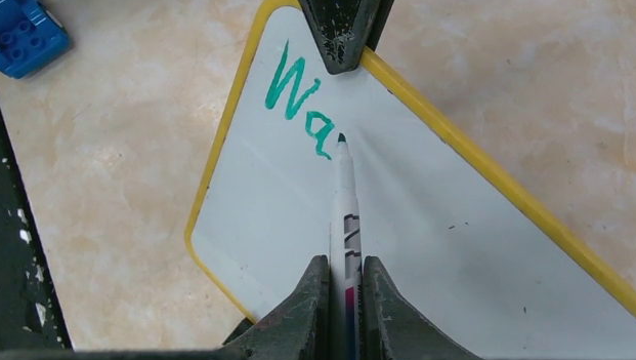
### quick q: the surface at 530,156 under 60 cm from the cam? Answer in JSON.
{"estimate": true}

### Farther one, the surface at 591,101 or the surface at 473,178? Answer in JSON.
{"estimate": "surface at 591,101"}

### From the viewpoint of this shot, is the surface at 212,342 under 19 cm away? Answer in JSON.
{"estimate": false}

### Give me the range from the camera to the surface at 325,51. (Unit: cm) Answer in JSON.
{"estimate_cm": 17.1}

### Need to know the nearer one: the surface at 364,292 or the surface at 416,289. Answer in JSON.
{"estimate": "surface at 364,292"}

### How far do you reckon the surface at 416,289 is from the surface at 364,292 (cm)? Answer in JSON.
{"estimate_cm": 10.2}

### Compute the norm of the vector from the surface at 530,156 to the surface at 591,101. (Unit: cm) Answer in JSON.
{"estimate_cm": 7.1}

